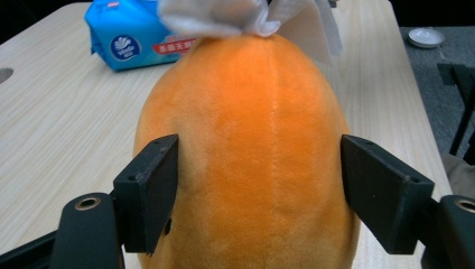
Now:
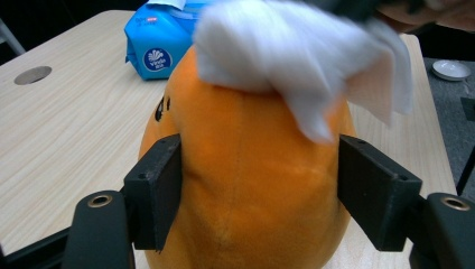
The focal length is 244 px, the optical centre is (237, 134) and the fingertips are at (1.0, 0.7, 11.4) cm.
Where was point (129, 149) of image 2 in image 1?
[104, 143]
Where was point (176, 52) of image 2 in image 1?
[144, 37]
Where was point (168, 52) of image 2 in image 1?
[135, 38]
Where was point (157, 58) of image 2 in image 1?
[124, 46]
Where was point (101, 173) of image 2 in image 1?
[77, 171]
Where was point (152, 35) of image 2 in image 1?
[116, 21]
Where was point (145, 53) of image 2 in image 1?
[110, 41]
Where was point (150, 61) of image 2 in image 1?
[118, 49]
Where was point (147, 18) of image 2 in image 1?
[108, 3]
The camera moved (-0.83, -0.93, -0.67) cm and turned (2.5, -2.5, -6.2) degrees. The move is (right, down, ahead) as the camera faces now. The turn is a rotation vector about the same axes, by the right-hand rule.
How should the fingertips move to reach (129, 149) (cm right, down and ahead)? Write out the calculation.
Match in image 1: (104, 143)
Lens distortion: small
Without the rotation = (104, 143) rotated by (-2.5, 2.5, 6.2) degrees = (117, 140)
Shift in x = 117 − 129 = -12 px
Pixels from centre = 117 − 237 = -120 px
Depth = (focal length × move right − pixels from centre × move ahead) ÷ shift = (244 × (-0.83) − (-120) × (-0.67)) ÷ (-12) = (-202.52 − 80.4) ÷ (-12) = -282.92 ÷ (-12) = 23.6 cm
Right of the camera = (x − centre x) × depth ÷ focal length = (129 − 237) × 23.6 ÷ 244 = -10.4 cm
Down from the camera = (y − centre y) × depth ÷ focal length = (149 − 134) × 23.6 ÷ 244 = 1.5 cm
Offset = (right, down, depth) − fingertips = (-10.4, 1.5, 23.6) − (1.0, 0.7, 11.4) = (-11.4, 0.8, 12.2) cm
Would closing now pinch that exact spot? no
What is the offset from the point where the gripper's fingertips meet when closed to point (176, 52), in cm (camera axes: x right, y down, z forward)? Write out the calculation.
Match in image 1: (144, 37)
Lens distortion: small
Without the rotation = (144, 37) rotated by (-2.5, 2.5, 6.2) degrees = (167, 42)
Shift in y = 42 − 52 = -10 px
Pixels from centre = 42 − 134 = -92 px
Depth = (focal length × move down − pixels from centre × move ahead) ÷ shift = (244 × (-0.93) − (-92) × (-0.67)) ÷ (-10) = (-226.92 − 61.64) ÷ (-10) = -288.56 ÷ (-10) = 28.9 cm
Right of the camera = (x − centre x) × depth ÷ focal length = (176 − 237) × 28.9 ÷ 244 = -7.2 cm
Down from the camera = (y − centre y) × depth ÷ focal length = (52 − 134) × 28.9 ÷ 244 = -9.7 cm
Offset = (right, down, depth) − fingertips = (-7.2, -9.7, 28.9) − (1.0, 0.7, 11.4) = (-8.2, -10.4, 17.5) cm
Would closing now pinch that exact spot? no
